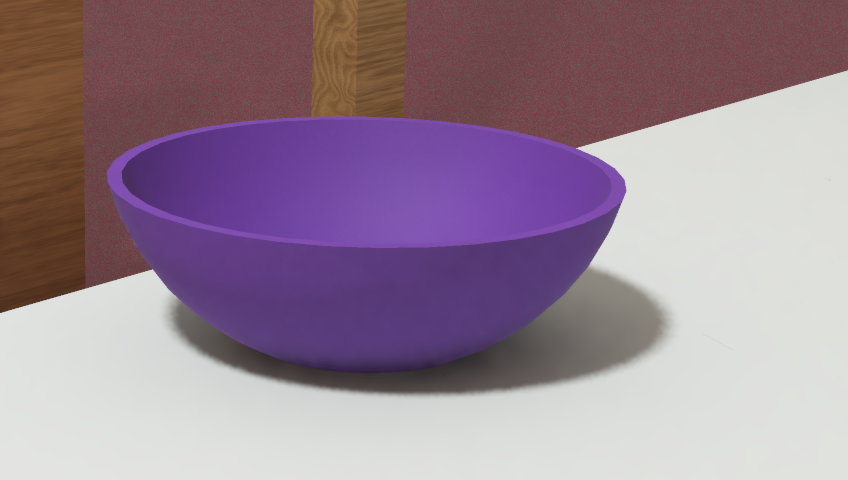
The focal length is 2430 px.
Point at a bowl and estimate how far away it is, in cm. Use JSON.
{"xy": [365, 202], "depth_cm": 55.3}
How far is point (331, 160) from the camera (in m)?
0.554
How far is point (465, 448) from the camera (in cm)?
45.4
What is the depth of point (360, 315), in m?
0.466
